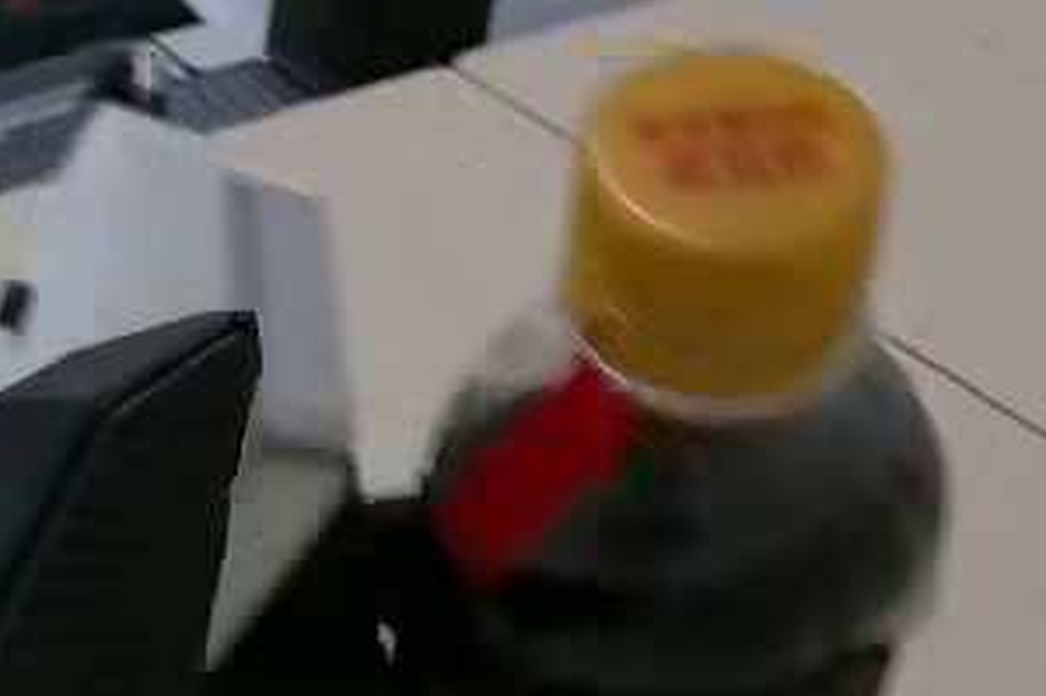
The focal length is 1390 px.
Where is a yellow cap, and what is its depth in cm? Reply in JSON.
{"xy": [725, 225], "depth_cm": 10.4}
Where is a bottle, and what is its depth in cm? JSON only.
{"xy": [687, 484], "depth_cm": 12.5}
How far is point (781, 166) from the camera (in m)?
0.108
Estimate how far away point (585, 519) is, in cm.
12.7
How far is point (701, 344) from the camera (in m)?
0.111
